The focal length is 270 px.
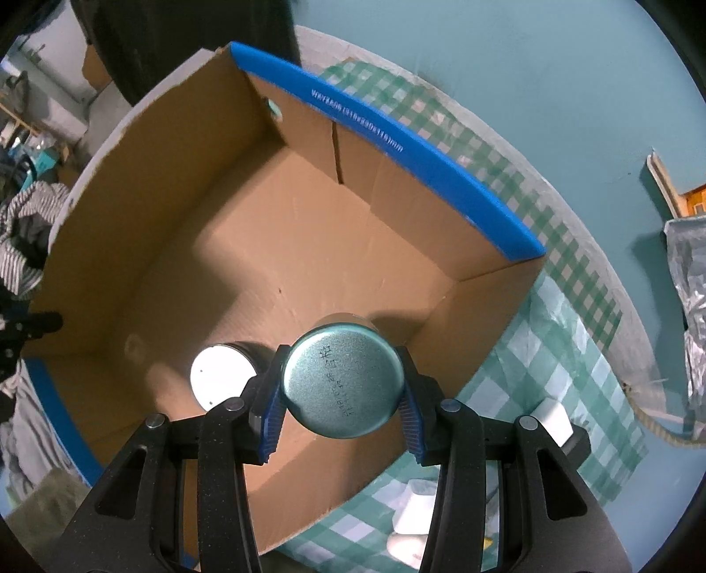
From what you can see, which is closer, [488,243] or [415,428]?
[415,428]

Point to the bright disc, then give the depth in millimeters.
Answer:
(221, 375), 175 millimeters

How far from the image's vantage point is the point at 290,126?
0.592 feet

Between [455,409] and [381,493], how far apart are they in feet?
0.616

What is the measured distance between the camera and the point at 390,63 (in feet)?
1.853

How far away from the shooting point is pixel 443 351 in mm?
133

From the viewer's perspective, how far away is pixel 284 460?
7.62 inches

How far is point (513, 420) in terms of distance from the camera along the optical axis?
191mm

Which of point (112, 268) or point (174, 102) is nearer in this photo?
point (174, 102)

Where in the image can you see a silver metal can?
[342,379]

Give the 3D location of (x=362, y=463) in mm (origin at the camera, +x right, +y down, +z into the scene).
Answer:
(10, 82, 106)

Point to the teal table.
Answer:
[530, 66]

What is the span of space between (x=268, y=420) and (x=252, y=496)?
20.3 cm

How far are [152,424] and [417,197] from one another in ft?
0.520

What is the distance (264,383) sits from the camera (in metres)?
0.087

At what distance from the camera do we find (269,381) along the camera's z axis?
0.291 feet

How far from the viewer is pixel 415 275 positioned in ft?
0.682

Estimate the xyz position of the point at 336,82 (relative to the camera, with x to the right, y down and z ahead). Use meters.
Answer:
(-0.015, -0.566, 0.605)

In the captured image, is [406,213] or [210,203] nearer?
[406,213]

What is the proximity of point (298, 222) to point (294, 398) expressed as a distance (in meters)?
0.158
